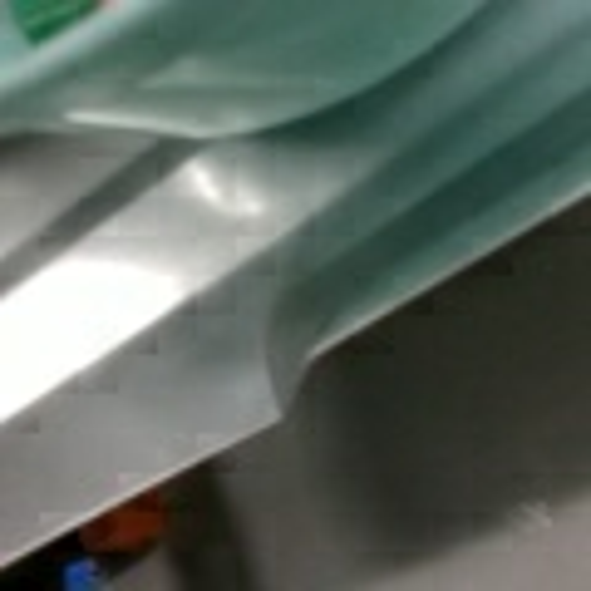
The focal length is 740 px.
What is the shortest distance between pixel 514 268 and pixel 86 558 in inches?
5.26

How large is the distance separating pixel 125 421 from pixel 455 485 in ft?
0.252

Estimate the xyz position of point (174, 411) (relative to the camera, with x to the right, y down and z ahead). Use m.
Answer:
(-0.021, 0.013, 0.106)

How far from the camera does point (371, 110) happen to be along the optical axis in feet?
0.322

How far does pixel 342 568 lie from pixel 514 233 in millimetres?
112

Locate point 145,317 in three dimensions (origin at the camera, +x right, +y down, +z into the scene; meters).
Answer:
(-0.026, 0.000, 0.114)

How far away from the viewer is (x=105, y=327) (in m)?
0.117

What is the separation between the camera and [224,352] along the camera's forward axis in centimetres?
10.5

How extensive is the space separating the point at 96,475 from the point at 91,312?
0.026 metres

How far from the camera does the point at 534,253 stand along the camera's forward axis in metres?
0.154

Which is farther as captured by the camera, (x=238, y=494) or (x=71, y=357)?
(x=238, y=494)

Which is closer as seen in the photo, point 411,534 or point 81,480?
point 81,480

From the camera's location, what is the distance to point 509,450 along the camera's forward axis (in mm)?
153

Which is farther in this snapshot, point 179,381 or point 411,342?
point 411,342

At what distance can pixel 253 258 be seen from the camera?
10.5 centimetres

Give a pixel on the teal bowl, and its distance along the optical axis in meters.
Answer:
(406, 209), 0.092 meters

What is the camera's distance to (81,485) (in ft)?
0.364

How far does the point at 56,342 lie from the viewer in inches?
4.81
